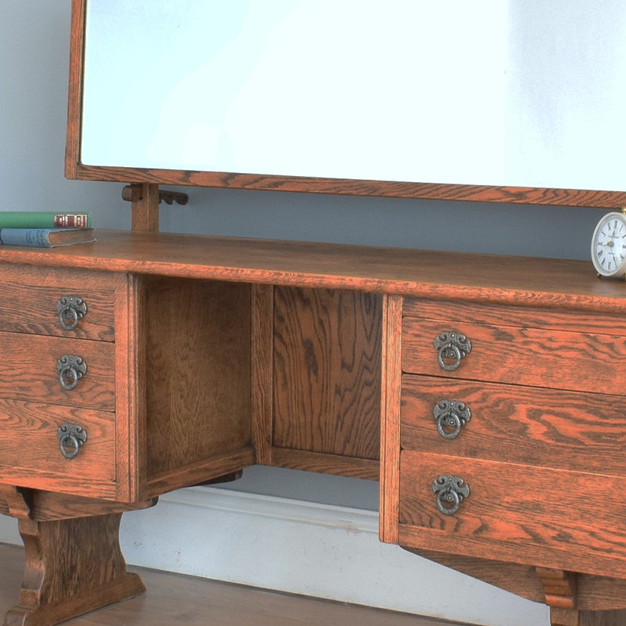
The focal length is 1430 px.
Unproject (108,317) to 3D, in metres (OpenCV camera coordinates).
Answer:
(-0.34, 0.01, 2.39)

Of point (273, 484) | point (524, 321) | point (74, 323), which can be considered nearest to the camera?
point (524, 321)

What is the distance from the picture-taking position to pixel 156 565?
3.04 m

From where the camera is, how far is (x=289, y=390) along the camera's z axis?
107 inches

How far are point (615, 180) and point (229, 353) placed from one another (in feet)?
2.60

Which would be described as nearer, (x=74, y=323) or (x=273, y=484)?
(x=74, y=323)

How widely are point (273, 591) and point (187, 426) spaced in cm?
50

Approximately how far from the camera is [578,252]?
254 centimetres

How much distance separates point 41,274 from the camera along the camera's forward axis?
2445 mm

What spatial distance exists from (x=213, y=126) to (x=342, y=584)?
3.04ft

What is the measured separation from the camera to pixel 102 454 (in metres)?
2.42

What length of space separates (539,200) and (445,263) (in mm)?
198

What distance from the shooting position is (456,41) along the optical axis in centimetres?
246

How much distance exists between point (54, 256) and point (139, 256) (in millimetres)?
154

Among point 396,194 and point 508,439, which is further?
point 396,194

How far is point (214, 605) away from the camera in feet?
9.16

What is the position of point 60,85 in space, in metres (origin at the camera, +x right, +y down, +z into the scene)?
(-0.54, -0.48, 3.09)

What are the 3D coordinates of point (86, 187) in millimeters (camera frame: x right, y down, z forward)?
(-479, -265, 3062)

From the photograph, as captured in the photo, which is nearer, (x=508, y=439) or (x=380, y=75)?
(x=508, y=439)

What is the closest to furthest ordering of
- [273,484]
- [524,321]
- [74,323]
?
1. [524,321]
2. [74,323]
3. [273,484]

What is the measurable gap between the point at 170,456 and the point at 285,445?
0.29m

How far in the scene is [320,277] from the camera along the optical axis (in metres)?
2.17

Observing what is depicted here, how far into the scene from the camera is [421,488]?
84.5 inches
